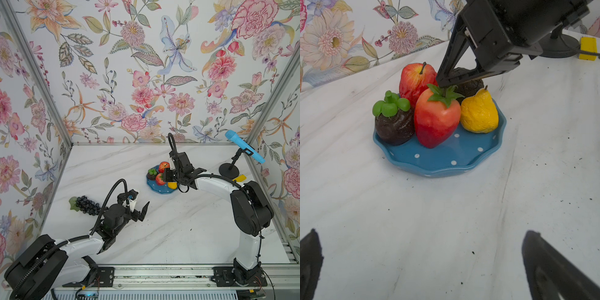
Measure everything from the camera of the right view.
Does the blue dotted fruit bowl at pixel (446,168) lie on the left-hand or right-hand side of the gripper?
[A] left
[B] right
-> B
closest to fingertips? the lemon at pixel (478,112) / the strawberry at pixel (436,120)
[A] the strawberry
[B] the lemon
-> A
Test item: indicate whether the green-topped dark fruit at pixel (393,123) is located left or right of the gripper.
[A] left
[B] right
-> A
